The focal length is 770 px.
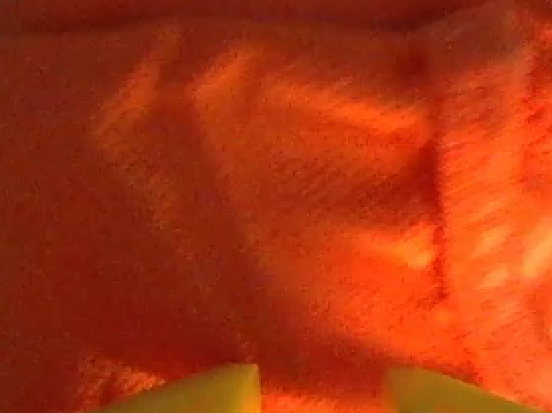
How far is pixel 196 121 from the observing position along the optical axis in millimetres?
95

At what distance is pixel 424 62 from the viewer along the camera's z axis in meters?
0.106

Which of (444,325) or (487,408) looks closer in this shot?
(487,408)

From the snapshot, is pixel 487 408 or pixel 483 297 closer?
pixel 487 408

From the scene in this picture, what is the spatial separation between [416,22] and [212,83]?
1.51 inches

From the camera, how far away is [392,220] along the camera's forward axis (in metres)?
0.109

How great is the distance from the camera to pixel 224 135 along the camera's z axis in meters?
0.098

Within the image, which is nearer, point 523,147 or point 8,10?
point 8,10

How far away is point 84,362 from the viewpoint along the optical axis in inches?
3.88

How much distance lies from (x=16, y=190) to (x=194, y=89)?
0.078 ft

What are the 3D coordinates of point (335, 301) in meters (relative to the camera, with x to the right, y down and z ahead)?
(0.008, 0.013, 0.109)

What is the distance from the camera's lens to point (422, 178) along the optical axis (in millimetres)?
109

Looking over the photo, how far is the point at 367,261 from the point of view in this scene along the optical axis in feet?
0.359

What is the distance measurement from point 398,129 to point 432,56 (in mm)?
11

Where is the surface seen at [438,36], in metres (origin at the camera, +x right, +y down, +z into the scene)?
(0.023, -0.024, 0.106)

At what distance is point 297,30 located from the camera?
10.2cm

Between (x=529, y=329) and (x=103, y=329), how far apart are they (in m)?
0.068

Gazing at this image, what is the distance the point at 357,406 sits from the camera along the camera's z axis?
0.114 m

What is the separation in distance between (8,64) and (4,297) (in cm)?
2.8

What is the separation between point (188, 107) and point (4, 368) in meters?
0.038

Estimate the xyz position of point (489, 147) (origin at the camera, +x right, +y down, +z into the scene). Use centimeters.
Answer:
(3.0, -0.8, 10.7)
